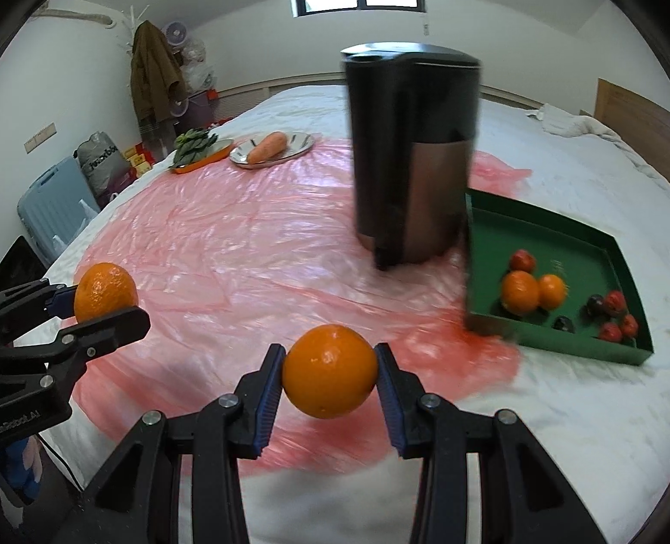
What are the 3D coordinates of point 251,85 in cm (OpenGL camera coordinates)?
(-66.6, 153.5, -169.9)

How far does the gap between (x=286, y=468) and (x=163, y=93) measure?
2.033 meters

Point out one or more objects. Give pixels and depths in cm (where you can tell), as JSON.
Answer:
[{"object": "plate", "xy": [300, 146]}, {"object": "smoother orange", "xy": [330, 370], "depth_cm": 9.1}, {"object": "green tray", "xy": [552, 234], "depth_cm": 30.1}, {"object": "tall dark canister", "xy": [412, 156], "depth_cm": 20.2}, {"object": "bed", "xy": [573, 182]}, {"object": "carrot", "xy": [267, 147], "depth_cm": 49.6}]

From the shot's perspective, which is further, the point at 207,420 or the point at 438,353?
the point at 438,353

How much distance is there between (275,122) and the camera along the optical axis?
27.66 inches

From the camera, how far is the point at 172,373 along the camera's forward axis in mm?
180

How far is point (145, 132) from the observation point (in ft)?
4.576

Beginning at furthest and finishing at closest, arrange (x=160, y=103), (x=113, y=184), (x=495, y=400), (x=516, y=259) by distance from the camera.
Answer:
(x=160, y=103) > (x=113, y=184) > (x=516, y=259) > (x=495, y=400)

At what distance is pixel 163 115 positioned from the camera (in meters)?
1.333

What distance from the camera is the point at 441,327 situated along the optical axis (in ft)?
0.700

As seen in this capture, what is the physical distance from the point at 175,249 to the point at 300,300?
211 mm

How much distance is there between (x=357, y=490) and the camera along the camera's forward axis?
4.79 inches

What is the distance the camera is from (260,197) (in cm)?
38.9

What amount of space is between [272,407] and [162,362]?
0.169 metres

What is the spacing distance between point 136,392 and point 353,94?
0.928 feet

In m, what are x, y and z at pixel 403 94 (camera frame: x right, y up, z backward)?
(0.050, 0.128, -0.156)

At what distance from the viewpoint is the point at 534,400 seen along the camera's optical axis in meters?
0.148

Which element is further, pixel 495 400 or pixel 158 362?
pixel 158 362
